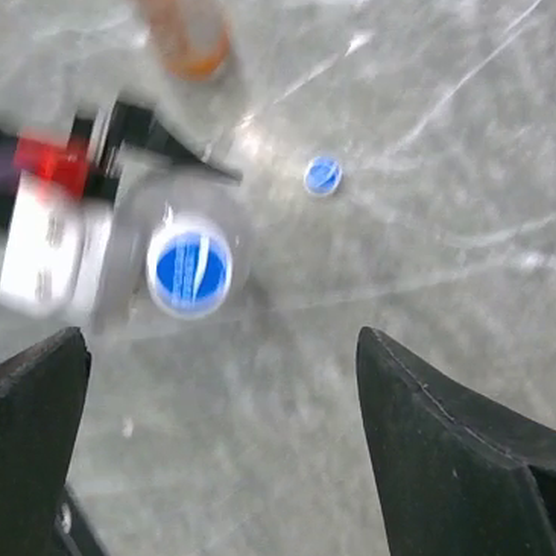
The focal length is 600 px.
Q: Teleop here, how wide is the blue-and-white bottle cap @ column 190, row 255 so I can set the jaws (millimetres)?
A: The blue-and-white bottle cap @ column 190, row 255 is roughly 29 mm across.
